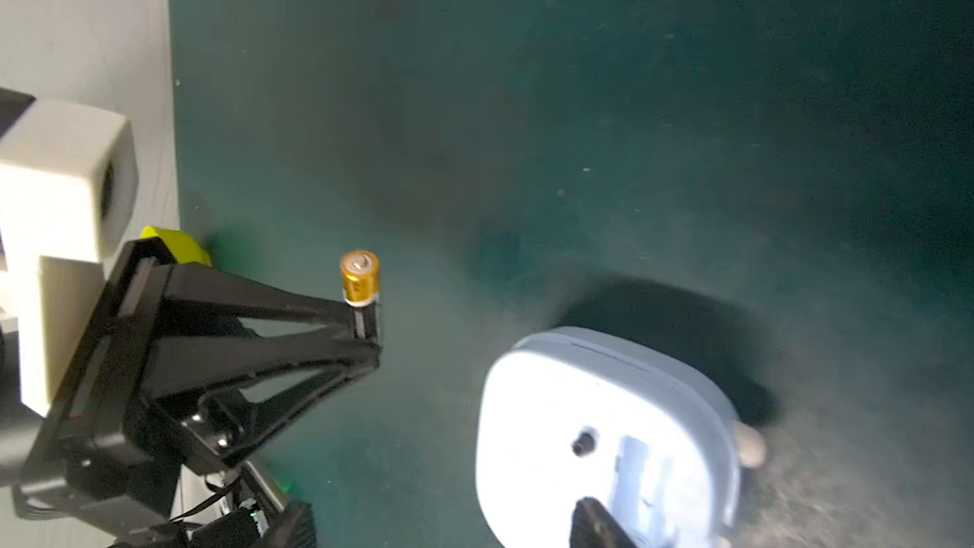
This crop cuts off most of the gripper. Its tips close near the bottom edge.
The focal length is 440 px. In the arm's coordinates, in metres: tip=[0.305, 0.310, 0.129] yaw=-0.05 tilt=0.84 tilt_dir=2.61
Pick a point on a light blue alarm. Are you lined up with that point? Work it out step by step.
Light blue alarm: pixel (601, 438)
Where the gripper would land if lowered straight down: (598, 416)
Gap right in the image ~ 0.001 m
Gap up in the image ~ -0.007 m
Image right, in the arm's axes = (cos(yaw), sin(yaw)) = (cos(-0.05), sin(-0.05)) = (0.999, -0.050)
Image up, in the arm's axes = (-sin(yaw), cos(yaw)) = (0.050, 0.999)
Move = gap right * image right + gap up * image up = 0.001 * (0.999, -0.050) + (-0.007) * (0.050, 0.999) = (0.001, -0.007) m
Goal = tip + move = (0.305, 0.310) + (0.001, -0.007) = (0.306, 0.303) m
Length of the move = sqrt(0.001**2 + (-0.007)**2) = 0.007 m
Lined up (within 0.02 m)? 0.007 < 0.02, so yes
